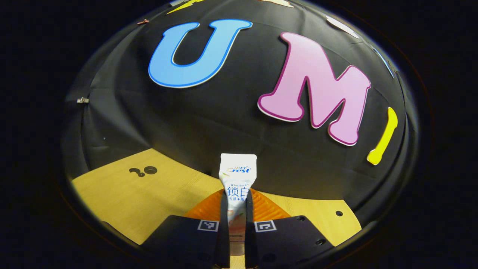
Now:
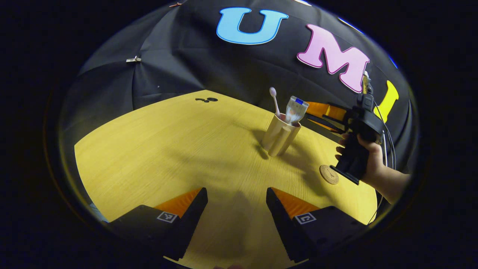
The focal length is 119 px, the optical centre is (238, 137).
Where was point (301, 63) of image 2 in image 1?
[266, 116]
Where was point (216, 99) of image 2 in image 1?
[155, 170]
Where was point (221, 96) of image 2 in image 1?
[164, 163]
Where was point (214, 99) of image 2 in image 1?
[152, 169]
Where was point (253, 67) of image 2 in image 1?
[192, 126]
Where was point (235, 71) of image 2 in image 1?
[172, 131]
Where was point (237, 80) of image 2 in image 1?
[177, 144]
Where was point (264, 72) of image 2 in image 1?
[207, 135]
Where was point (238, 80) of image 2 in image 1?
[177, 143]
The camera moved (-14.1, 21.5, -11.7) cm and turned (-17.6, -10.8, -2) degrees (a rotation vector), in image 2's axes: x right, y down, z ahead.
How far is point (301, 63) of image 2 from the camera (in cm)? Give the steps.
Same point in image 1: (266, 116)
Lens distortion: too large to triangulate
Depth ≈ 35.2 cm
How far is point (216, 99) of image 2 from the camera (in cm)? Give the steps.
Same point in image 1: (155, 170)
Lens distortion: too large to triangulate
Depth ≈ 54.5 cm
